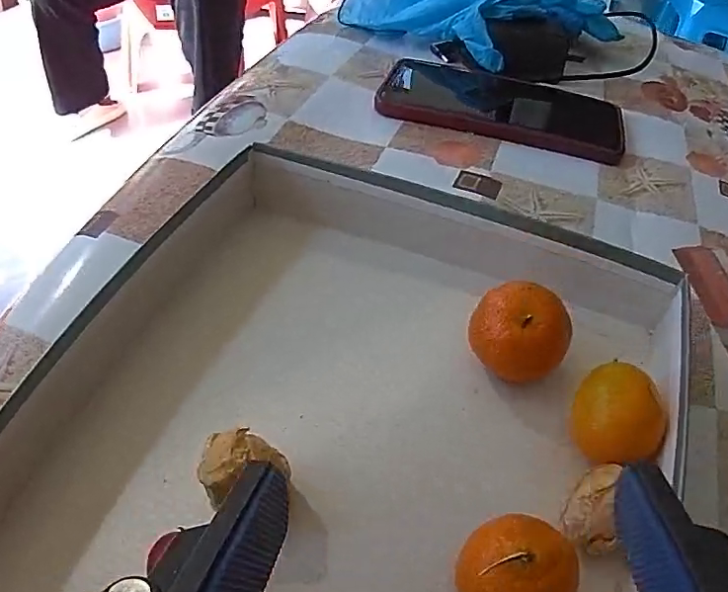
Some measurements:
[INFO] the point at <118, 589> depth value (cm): 7
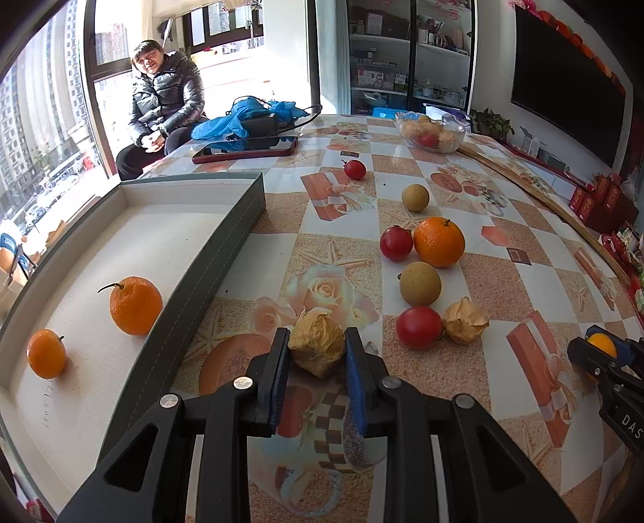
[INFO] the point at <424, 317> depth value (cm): 11
